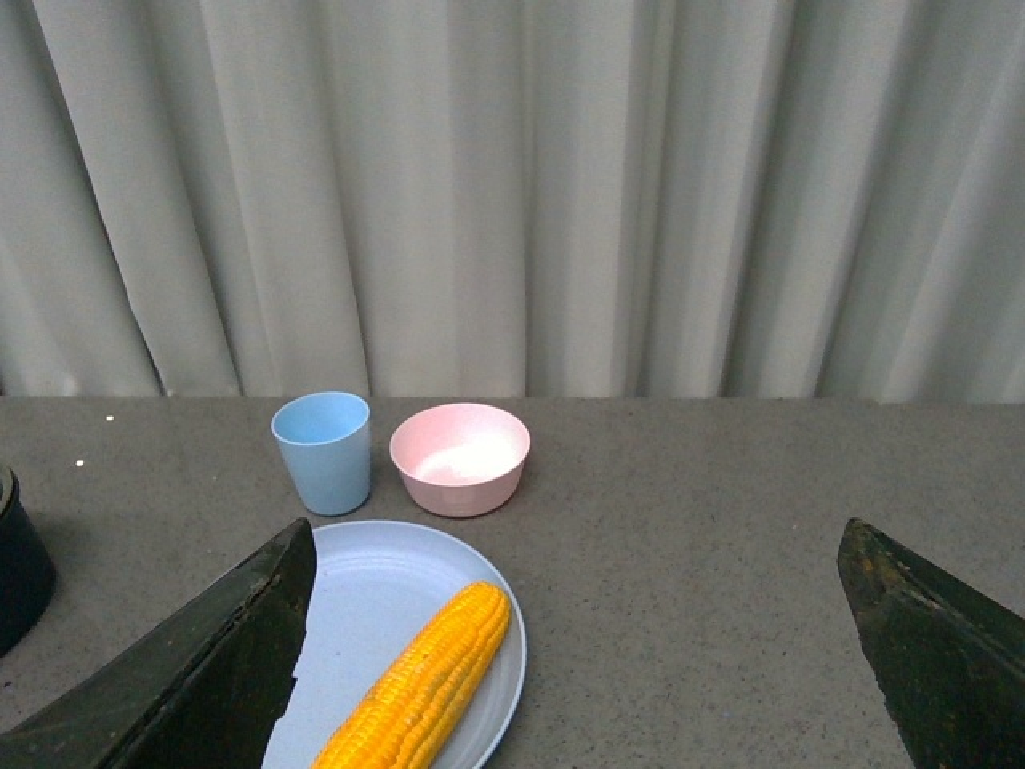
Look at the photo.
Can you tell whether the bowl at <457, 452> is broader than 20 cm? No.
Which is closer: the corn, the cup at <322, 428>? The corn is closer.
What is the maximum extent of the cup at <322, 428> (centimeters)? Maybe 10.5 cm.
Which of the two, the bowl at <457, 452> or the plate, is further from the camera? The bowl, it's more distant.
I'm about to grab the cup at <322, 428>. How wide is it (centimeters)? Around 6.9 cm, I'd say.
